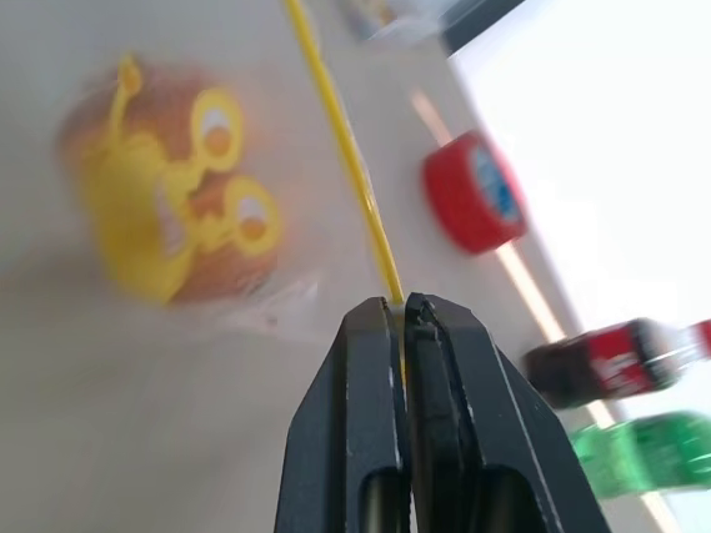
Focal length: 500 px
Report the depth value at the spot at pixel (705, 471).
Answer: Roughly 37 cm from the viewpoint.
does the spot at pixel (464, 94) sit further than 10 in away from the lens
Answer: yes
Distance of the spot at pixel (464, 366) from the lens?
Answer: The camera is 7 cm from the spot at pixel (464, 366).
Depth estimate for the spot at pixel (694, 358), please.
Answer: 37 cm.
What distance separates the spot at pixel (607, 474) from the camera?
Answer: Its depth is about 41 cm.
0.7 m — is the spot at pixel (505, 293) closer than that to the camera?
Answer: yes
